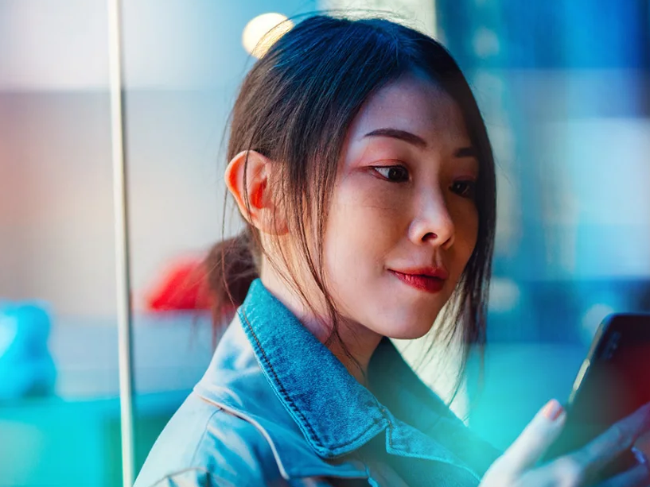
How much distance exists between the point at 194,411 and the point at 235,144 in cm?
26

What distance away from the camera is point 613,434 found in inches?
28.7

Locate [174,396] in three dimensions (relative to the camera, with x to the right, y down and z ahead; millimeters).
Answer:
(-169, 172, 1018)

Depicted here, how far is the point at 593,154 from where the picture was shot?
157 centimetres

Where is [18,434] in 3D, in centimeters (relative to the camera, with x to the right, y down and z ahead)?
(-39, 25, 116)

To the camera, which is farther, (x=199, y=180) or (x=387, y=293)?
(x=199, y=180)

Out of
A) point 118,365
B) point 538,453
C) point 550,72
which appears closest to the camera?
point 538,453

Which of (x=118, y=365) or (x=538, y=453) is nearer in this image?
(x=538, y=453)

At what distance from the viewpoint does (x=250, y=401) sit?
73 centimetres

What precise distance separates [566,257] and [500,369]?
0.23 m

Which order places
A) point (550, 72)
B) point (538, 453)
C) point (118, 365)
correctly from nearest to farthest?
point (538, 453) < point (118, 365) < point (550, 72)

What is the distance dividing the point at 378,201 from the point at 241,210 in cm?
14

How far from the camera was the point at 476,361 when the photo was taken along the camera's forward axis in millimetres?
1341

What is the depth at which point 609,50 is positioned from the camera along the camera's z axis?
2856 millimetres

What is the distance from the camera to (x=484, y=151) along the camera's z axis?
85cm

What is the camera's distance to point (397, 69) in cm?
79

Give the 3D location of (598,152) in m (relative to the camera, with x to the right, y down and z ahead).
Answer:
(0.48, -0.16, 1.59)

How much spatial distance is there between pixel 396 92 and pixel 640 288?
35.7 inches

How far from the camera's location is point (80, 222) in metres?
1.09

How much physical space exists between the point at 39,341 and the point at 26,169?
0.67ft

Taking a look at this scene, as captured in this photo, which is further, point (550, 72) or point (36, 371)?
point (550, 72)

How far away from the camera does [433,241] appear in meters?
0.78

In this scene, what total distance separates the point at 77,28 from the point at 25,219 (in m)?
0.23
